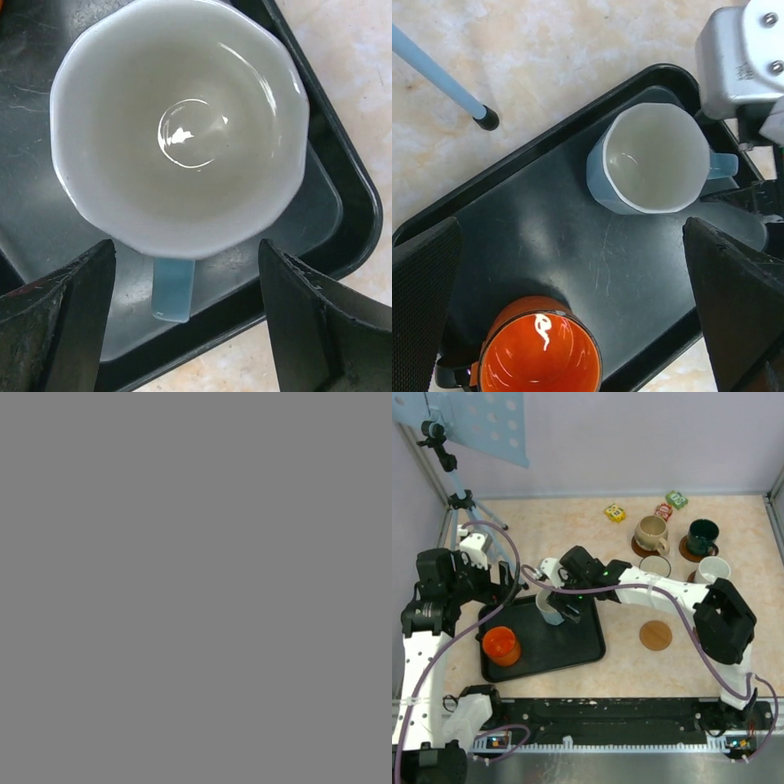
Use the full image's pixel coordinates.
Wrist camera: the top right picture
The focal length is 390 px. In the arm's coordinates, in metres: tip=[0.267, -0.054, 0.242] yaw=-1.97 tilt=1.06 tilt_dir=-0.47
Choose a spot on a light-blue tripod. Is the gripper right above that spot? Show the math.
Light-blue tripod: pixel (416, 57)
Spot straight below the gripper: (543, 241)
Gap right in the image ≈ -0.094 m
Gap up in the image ≈ 0.119 m
Image right, in the arm's axes = (cos(yaw), sin(yaw)) = (cos(-1.97), sin(-1.97)) = (-0.389, -0.921)
Image up, in the arm's axes = (-sin(yaw), cos(yaw)) = (0.921, -0.389)
Move = gap right · image right + gap up · image up = -0.094 · (-0.389, -0.921) + 0.119 · (0.921, -0.389) = (0.146, 0.040) m
Target = tip + move = (0.267, -0.054) + (0.146, 0.040) = (0.413, -0.014) m
Length of the move = √(0.146² + 0.040²) = 0.151 m
Lined up (within 0.02 m)? 0.151 ≥ 0.02, so no
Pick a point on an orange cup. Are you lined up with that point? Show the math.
Orange cup: pixel (541, 352)
Spot straight below the gripper: (543, 241)
Gap right in the image ≈ -0.001 m
Gap up in the image ≈ -0.099 m
Image right, in the arm's axes = (cos(yaw), sin(yaw)) = (cos(-1.97), sin(-1.97)) = (-0.389, -0.921)
Image up, in the arm's axes = (-sin(yaw), cos(yaw)) = (0.921, -0.389)
Move = gap right · image right + gap up · image up = -0.001 · (-0.389, -0.921) + (-0.099) · (0.921, -0.389) = (-0.091, 0.039) m
Target = tip + move = (0.267, -0.054) + (-0.091, 0.039) = (0.176, -0.015) m
Length of the move = √((-0.091)² + 0.039²) = 0.099 m
Lined up (within 0.02 m)? 0.099 ≥ 0.02, so no
